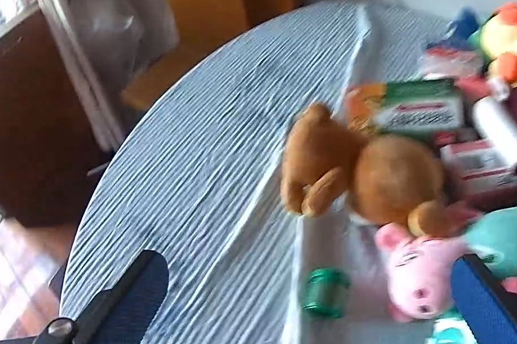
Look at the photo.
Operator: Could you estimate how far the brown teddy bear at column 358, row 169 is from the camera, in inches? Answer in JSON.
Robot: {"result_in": 13.9}
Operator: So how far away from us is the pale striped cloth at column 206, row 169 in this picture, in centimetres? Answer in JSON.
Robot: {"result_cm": 47.6}
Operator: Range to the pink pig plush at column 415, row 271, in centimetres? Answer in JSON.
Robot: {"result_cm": 27.9}
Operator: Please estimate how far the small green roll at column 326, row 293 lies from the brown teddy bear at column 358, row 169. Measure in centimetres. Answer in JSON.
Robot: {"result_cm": 13.0}
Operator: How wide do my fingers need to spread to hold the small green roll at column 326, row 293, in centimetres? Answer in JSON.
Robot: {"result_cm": 4.4}
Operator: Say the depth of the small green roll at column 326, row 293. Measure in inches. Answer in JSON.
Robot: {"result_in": 12.7}
